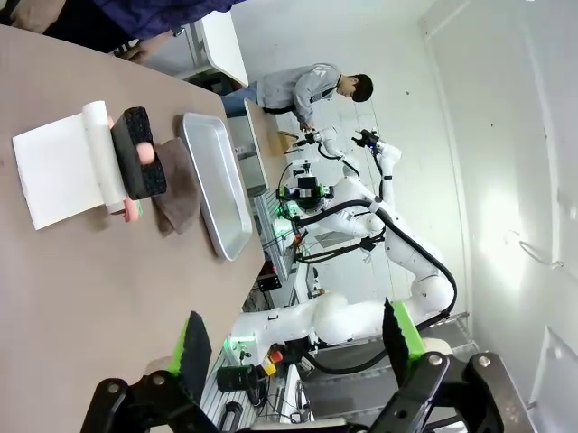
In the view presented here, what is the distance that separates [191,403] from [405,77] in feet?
13.876

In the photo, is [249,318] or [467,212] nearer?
[249,318]

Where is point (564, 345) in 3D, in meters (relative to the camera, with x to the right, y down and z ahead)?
(2.109, 0.874, 1.826)

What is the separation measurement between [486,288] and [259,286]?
2612mm

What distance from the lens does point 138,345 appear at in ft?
1.308

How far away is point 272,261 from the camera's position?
2.296 meters

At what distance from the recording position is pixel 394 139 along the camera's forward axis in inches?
148.92

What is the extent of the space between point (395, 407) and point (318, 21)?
13.478ft

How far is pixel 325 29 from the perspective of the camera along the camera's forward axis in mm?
3472

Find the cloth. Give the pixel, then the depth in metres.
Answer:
[175,184], 0.592 metres

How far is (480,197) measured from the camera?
3065 millimetres

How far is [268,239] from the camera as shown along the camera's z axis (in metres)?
2.265

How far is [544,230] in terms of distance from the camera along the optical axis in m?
1.989

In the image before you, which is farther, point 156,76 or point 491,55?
point 491,55

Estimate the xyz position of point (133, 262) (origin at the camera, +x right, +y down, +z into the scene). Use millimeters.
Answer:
(-235, 42, 433)

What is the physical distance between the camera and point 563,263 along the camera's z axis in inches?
70.24

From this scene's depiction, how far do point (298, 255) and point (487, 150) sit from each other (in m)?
2.038

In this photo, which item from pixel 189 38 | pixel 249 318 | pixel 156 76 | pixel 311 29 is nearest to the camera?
pixel 156 76
